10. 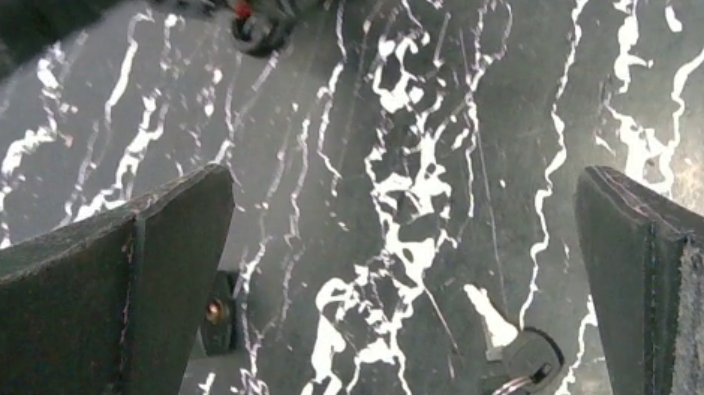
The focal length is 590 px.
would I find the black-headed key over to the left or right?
right
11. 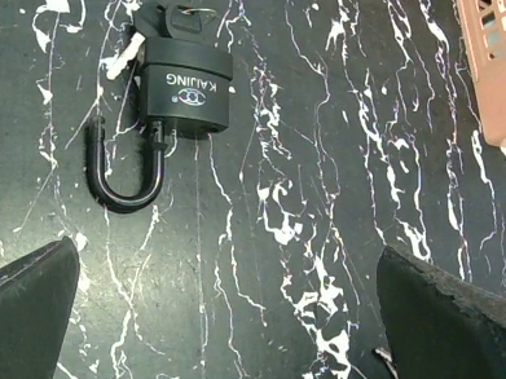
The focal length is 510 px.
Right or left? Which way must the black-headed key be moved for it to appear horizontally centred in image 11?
right
